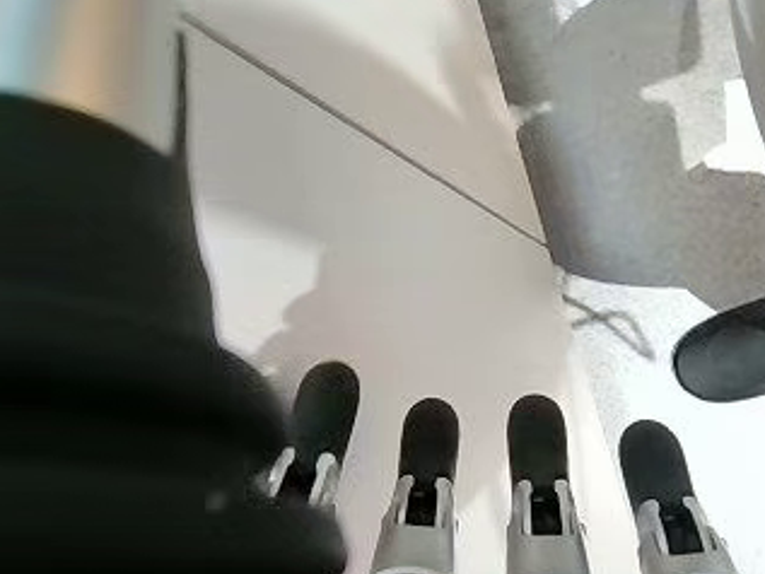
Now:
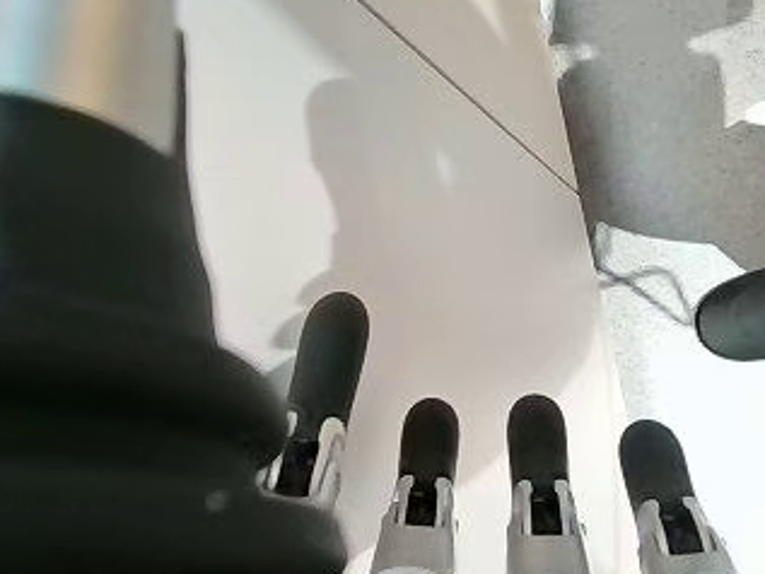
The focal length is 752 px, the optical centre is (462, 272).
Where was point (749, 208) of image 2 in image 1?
[716, 247]
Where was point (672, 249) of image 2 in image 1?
[642, 294]
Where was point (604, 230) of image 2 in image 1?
[573, 280]
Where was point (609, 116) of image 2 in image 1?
[570, 165]
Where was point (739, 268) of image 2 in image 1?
[712, 309]
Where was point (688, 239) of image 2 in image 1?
[659, 284]
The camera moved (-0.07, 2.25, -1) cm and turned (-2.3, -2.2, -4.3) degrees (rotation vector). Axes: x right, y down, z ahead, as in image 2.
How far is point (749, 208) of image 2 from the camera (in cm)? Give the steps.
Match in image 1: (716, 247)
Lens distortion: small
Without the rotation = (716, 247) rotated by (2.3, 2.2, 4.3) degrees = (751, 237)
Disparity in y = 237 − 208 = 29 px
Pixels from centre = 237 − 272 = -35 px
Depth = (focal length × move down − pixels from centre × move ahead) ÷ disparity = (752 × 2.25 − (-35) × (-1)) ÷ 29 = (1692 − 35) ÷ 29 = 1657 ÷ 29 = 57.1 cm
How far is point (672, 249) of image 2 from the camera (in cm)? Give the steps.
Match in image 1: (642, 294)
Lens distortion: small
Without the rotation = (642, 294) rotated by (2.3, 2.2, 4.3) degrees = (672, 279)
Disparity in y = 279 − 249 = 30 px
Pixels from centre = 279 − 272 = 7 px
Depth = (focal length × move down − pixels from centre × move ahead) ÷ disparity = (752 × 2.25 − 7 × (-1)) ÷ 30 = (1692 − (-7)) ÷ 30 = 1699 ÷ 30 = 56.6 cm
